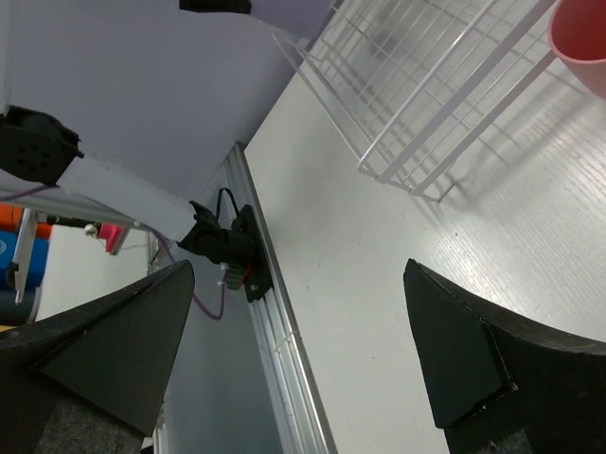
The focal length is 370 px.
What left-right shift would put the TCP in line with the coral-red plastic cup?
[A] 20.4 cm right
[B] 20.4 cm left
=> [A] 20.4 cm right
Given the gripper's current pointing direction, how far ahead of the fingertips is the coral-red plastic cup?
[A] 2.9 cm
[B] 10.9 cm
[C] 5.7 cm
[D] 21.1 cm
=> [D] 21.1 cm
